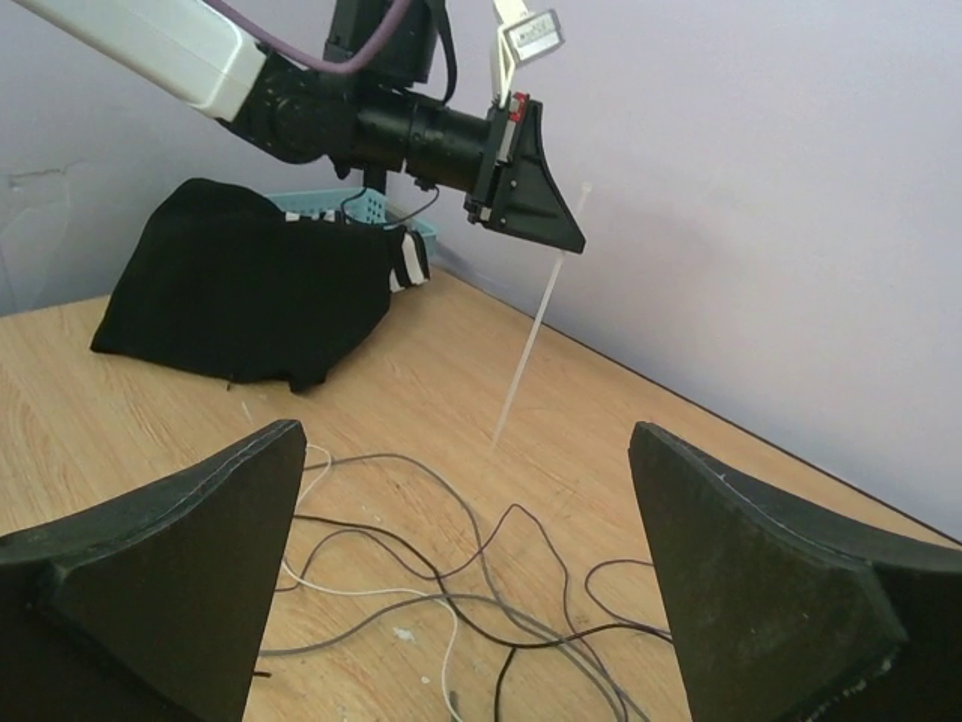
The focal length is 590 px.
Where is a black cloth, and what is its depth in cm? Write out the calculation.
Location: (238, 294)
Opposite edges: (130, 260), (382, 316)
Size in pixels = sqrt((382 - 130)^2 + (316 - 260)^2) = 258 px
True size: about 28.0 cm
Distance from the camera = focal length * true size / size in pixels = 590 * 28.0 / 258 = 64.0 cm
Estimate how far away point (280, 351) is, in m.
0.619
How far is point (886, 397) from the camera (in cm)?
60.6
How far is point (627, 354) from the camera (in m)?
0.799
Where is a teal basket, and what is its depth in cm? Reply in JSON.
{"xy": [372, 209], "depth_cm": 96.6}
